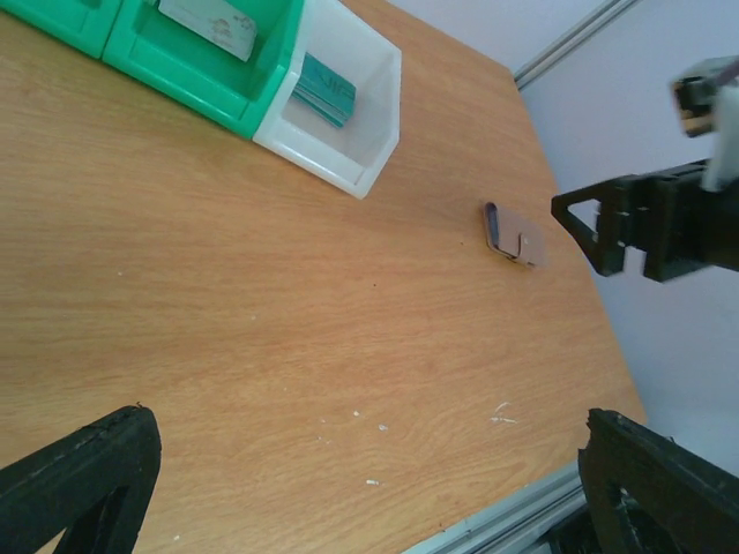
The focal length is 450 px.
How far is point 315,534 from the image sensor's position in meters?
0.321

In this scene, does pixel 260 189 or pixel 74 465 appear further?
pixel 260 189

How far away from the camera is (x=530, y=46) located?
2.860 ft

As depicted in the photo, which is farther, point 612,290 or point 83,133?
point 612,290

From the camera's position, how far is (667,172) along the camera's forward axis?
0.933 feet

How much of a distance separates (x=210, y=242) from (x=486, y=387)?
328 mm

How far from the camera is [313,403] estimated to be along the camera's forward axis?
35.9 centimetres

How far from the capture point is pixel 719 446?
2.248 ft

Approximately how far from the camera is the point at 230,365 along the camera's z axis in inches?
12.92

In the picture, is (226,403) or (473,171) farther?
(473,171)

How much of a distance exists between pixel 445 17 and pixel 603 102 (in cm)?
32.6

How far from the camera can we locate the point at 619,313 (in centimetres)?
77.4

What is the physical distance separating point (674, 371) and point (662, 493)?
0.799 m

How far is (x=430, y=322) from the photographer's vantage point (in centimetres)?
47.7

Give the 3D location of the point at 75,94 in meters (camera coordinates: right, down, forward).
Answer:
(-0.214, -0.133, 0.331)

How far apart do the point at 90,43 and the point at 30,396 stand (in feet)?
0.798

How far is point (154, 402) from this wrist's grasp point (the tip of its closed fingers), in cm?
24.1

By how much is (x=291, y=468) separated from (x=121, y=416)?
267 millimetres

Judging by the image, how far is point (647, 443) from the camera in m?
0.075

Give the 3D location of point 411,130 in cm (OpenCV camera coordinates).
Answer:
(6.1, -18.9, 59.7)

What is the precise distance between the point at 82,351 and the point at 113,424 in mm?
230

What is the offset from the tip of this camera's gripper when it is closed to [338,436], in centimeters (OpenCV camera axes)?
(-2.2, 9.7, 26.6)

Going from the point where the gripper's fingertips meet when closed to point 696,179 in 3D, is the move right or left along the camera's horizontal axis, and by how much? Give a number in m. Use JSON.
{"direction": "right", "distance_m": 0.197}

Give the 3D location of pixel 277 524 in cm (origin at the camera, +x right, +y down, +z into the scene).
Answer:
(-6.0, 17.2, 30.7)

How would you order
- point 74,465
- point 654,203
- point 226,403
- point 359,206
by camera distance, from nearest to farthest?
1. point 74,465
2. point 654,203
3. point 226,403
4. point 359,206

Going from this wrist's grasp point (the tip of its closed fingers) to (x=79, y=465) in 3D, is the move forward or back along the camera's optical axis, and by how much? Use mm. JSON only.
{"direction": "back", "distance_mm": 25}

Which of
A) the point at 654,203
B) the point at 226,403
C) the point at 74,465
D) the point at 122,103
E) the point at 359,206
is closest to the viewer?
the point at 74,465
